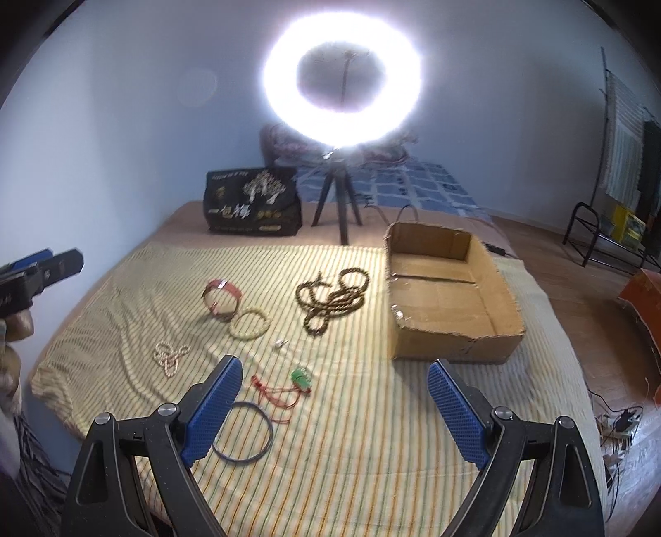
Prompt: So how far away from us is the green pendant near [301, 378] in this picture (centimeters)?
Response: Roughly 26.7 cm.

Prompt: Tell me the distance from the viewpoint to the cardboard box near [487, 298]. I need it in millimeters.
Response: 345 mm.

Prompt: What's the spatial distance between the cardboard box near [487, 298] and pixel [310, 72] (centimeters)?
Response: Close to 50.1 cm.

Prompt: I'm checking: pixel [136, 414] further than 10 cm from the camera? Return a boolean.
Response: True

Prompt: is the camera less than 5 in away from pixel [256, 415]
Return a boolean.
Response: False

